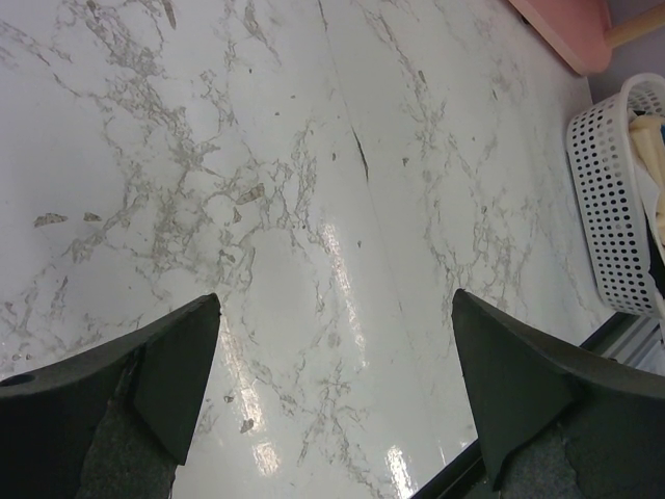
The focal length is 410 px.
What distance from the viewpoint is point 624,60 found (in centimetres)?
67.7

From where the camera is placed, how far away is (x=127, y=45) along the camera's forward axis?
0.866 feet

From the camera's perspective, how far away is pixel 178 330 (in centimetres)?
11.1

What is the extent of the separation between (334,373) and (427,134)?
0.257 meters

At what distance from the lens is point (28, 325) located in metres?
0.223

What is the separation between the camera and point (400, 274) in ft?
1.258

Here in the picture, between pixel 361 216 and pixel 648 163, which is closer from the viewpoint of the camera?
pixel 361 216

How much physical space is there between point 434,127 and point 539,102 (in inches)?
9.13

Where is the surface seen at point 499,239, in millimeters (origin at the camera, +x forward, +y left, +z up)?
(478, -189, 14)

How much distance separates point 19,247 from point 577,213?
2.124 ft

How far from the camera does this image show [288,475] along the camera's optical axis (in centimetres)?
30.3

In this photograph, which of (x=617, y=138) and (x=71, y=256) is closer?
(x=71, y=256)

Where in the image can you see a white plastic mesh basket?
(603, 198)

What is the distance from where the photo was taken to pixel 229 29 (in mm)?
305

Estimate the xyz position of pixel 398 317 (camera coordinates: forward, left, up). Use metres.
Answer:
(0.378, -0.056, -0.061)

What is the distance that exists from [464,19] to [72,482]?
550mm

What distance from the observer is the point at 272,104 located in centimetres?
32.2

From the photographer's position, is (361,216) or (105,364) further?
(361,216)
